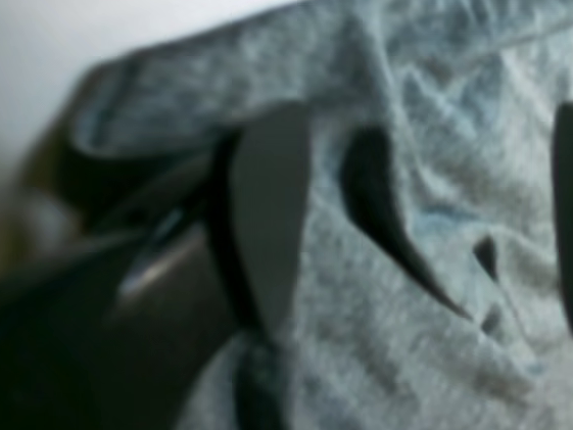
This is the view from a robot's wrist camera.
distance from camera to point (420, 281)?

19.2 centimetres

Point (343, 118) is how far from the camera?

17.4 centimetres

I'm trying to figure out if point (86, 353) or point (174, 35) is closer to the camera. Which?

point (86, 353)

what's the real distance point (420, 281) to point (86, 353)

13.8 centimetres

How much distance lies between point (73, 91) and point (97, 15), point to point?

1.9 centimetres

